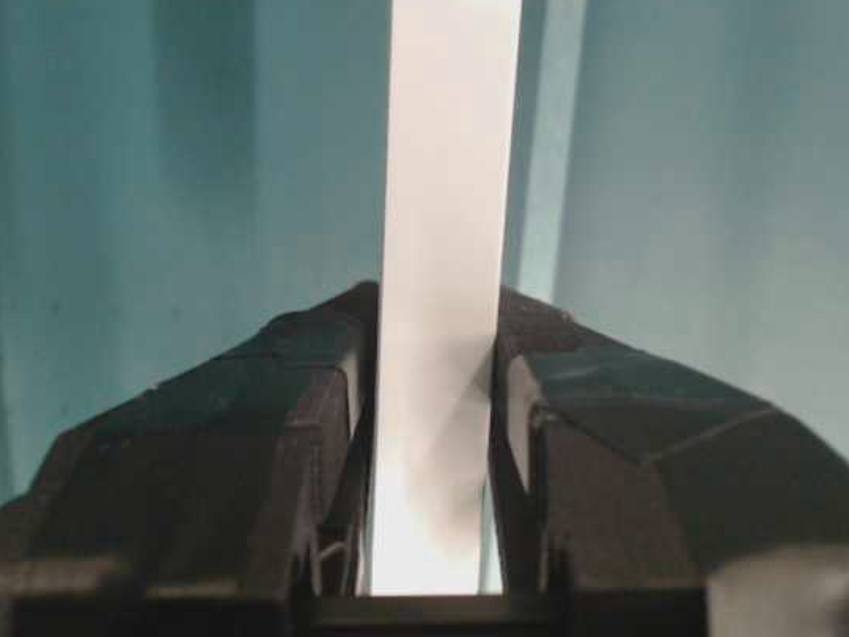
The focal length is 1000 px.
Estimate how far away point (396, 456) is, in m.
0.130
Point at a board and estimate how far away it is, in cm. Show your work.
Location: (448, 120)
Edges: (384, 234), (503, 240)
Apparent size = √((503 - 384)² + (240 - 234)²) = 119 px
Real size ≈ 1.5 cm
Depth = focal length · real size / apparent size = 1000 · 1.5 / 119 = 12.6 cm
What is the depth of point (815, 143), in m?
0.331
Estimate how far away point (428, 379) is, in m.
0.127
